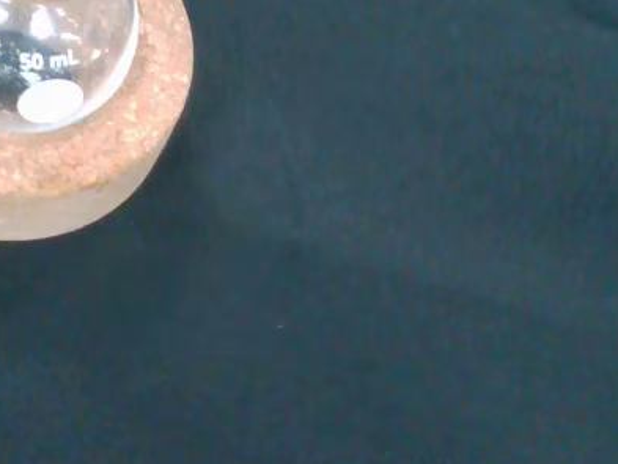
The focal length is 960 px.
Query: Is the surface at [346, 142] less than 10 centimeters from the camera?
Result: No
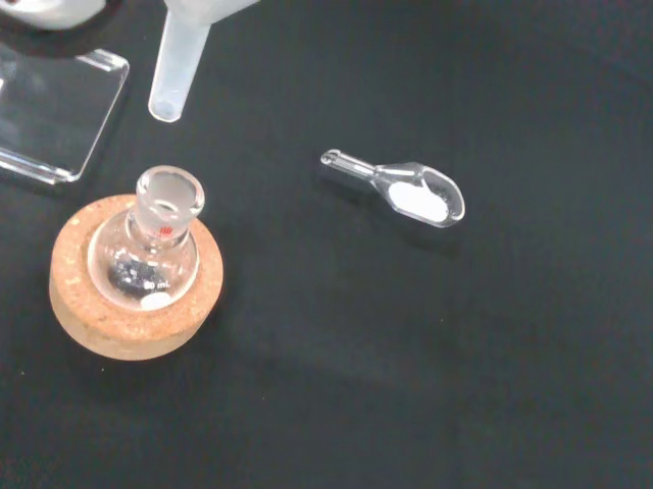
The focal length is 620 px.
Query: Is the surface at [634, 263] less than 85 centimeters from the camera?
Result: Yes
